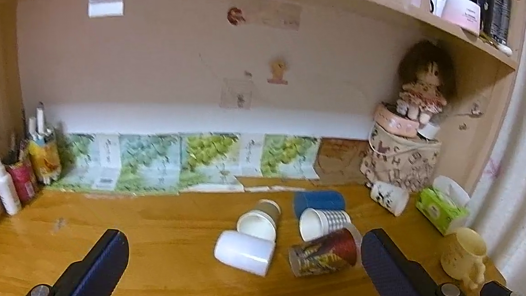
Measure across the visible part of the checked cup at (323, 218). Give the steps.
Physical size ≈ 10.0 cm
Edge pixels: (298, 228), (345, 211)
Apparent size = √((345 − 298)² + (228 − 211)²) = 50 px
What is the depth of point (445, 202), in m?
0.561
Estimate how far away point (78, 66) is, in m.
0.540
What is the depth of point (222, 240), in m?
0.441
